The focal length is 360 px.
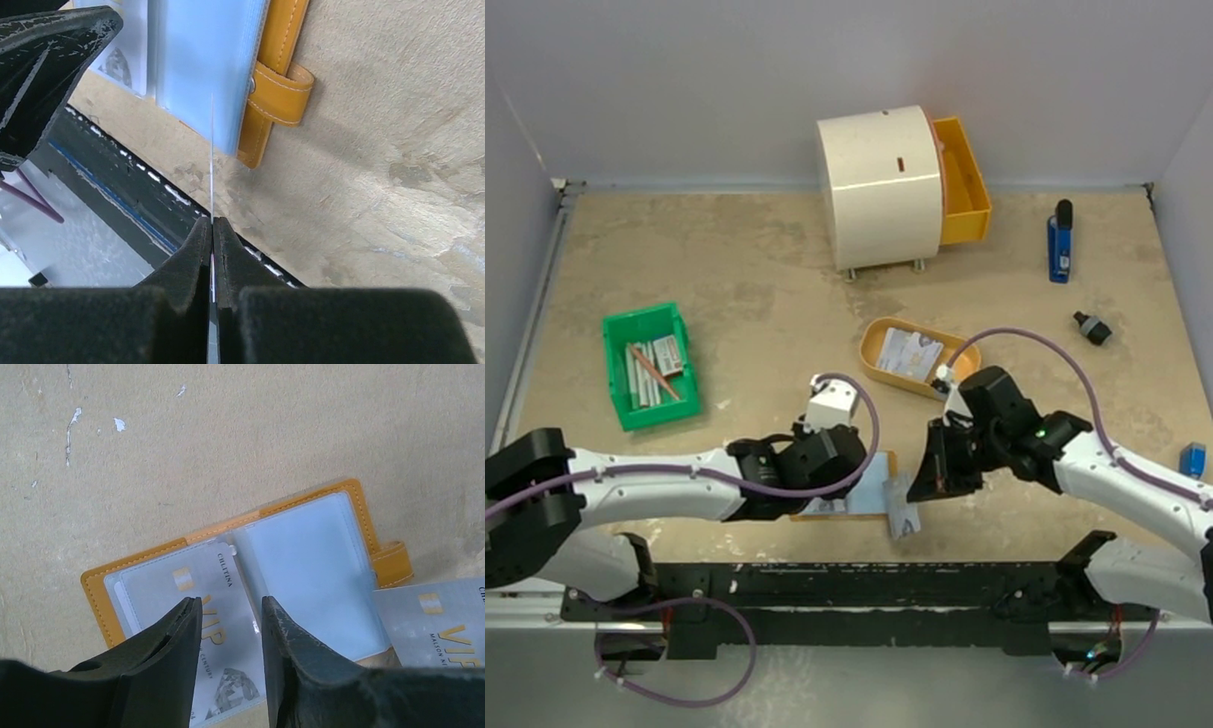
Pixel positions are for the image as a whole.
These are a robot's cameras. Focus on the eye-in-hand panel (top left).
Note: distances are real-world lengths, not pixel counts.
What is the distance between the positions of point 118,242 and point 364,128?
0.289 meters

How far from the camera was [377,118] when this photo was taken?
148mm

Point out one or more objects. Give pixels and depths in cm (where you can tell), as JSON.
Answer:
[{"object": "strap", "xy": [277, 89], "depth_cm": 15.3}, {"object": "held card", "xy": [212, 160]}]

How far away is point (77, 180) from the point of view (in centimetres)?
35.5

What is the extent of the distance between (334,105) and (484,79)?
5.3 centimetres

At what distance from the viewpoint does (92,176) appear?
1.094 feet

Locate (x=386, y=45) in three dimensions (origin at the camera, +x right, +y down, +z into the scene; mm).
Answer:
(52, -49, 133)

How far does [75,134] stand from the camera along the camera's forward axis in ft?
1.044

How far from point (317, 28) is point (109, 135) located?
20.2 cm

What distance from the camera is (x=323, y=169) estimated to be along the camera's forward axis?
0.576 feet

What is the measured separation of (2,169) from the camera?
153 millimetres

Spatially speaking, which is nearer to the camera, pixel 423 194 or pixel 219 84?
pixel 423 194

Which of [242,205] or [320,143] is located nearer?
[320,143]

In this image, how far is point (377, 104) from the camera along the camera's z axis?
145mm

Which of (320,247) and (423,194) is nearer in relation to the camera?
(423,194)

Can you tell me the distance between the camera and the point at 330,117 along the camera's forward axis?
16.0cm

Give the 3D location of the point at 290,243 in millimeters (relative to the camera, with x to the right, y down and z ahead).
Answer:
(28, 36, 214)

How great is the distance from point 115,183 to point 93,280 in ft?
0.813
